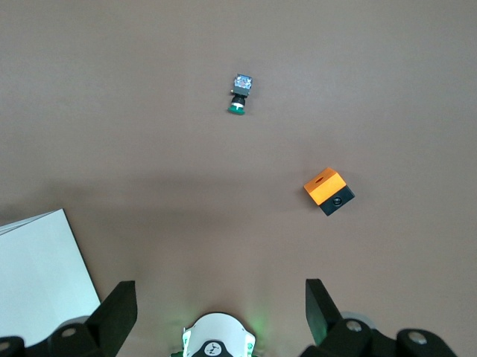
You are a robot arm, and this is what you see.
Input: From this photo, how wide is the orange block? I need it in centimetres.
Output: Around 7.2 centimeters across.
